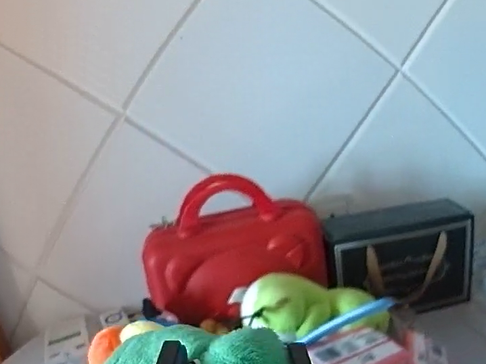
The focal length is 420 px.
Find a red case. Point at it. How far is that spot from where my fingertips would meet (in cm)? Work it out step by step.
Where the fingertips would meet: pixel (237, 359), depth ≈ 12.9 cm
Red case: pixel (199, 257), depth ≈ 63.3 cm
Ahead = object depth - fingertip depth = 63.3 - 12.9 = 50.4 cm
Right of the fingertips ≈ -5.3 cm
Down from the fingertips ≈ -1.7 cm
Straight-line distance = √(ahead² + right² + down²) = √(50.4² + (-5.3)² + (-1.7)²) = 50.7 cm
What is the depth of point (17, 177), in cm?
81.4
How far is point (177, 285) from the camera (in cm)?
63.9
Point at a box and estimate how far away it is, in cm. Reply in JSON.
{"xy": [376, 251], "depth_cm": 66.2}
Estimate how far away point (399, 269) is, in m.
0.675
